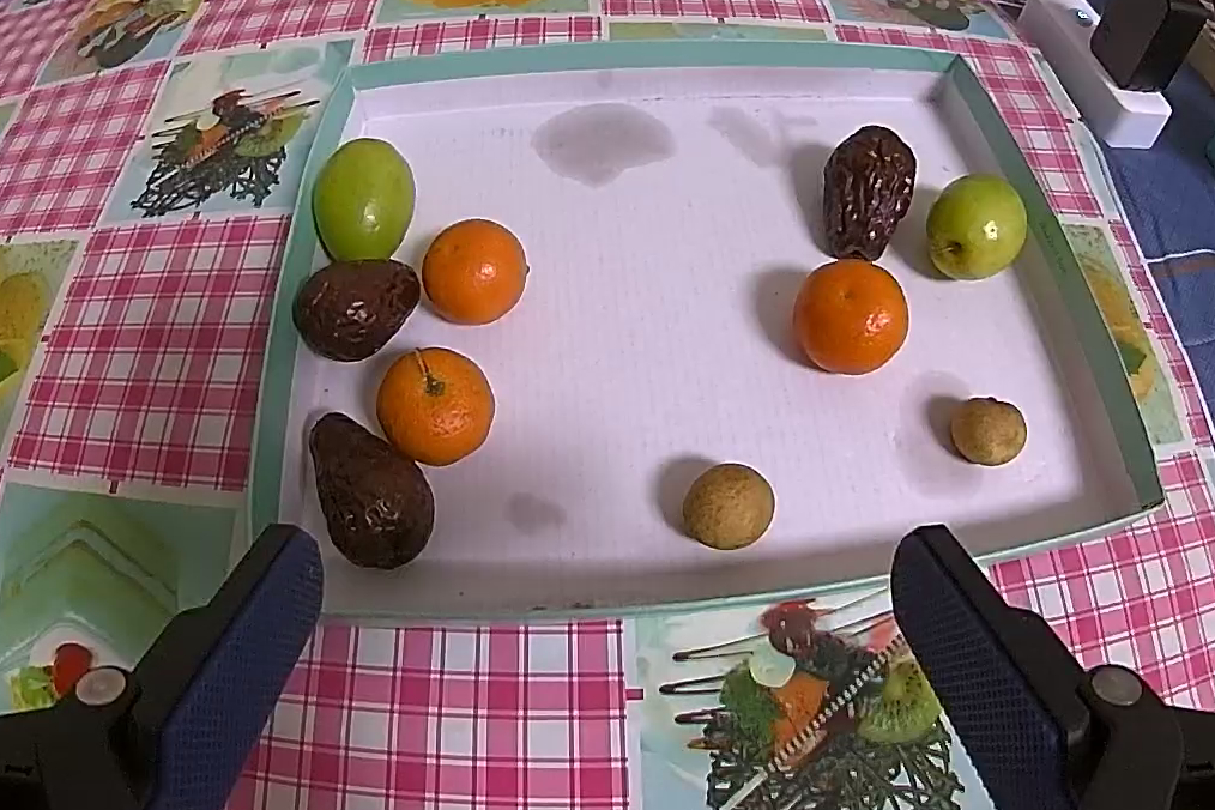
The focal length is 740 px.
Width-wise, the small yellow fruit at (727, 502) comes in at twenty-five millimetres.
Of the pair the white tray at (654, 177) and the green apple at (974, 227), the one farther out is the white tray.
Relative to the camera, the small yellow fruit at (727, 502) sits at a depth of two hundred two millimetres.
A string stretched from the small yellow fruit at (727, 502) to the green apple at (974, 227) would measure one hundred thirty-nine millimetres.
